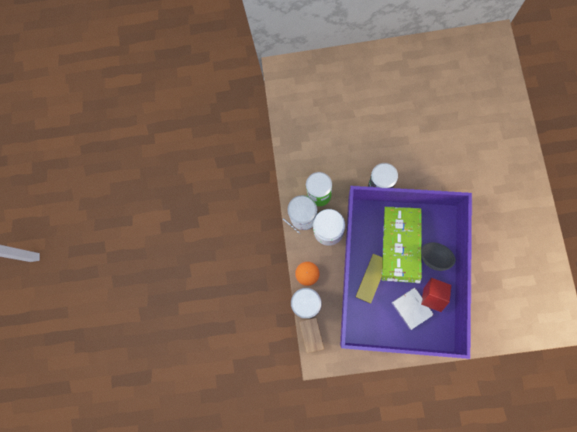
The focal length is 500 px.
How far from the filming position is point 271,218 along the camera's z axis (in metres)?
2.340

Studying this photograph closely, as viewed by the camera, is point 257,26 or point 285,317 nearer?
point 257,26

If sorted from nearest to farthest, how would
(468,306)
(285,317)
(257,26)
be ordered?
1. (468,306)
2. (257,26)
3. (285,317)

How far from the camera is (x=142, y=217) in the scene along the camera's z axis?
7.833 feet

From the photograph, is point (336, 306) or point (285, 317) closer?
point (336, 306)

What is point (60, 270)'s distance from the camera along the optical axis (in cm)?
236.6

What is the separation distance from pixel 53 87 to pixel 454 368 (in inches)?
92.18

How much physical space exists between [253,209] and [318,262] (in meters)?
1.037

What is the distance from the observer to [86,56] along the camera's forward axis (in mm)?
2575

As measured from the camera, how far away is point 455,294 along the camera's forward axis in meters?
1.311

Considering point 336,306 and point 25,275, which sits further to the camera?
point 25,275

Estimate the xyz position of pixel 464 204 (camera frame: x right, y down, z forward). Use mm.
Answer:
(449, -31, 1274)

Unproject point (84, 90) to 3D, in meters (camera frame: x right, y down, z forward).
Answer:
(-1.025, -0.631, 2.538)

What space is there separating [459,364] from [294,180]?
127.2 centimetres

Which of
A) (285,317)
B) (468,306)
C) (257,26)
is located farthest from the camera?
(285,317)

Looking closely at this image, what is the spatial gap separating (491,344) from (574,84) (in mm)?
1652

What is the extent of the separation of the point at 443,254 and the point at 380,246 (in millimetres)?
167

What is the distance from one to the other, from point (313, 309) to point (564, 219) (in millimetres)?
1566

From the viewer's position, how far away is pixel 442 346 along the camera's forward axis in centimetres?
129.0

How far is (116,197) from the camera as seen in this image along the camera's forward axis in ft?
7.928

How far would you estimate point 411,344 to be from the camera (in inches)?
51.06

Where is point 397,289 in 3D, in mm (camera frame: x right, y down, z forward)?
(288, 194, 1326)

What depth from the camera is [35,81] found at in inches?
101.14
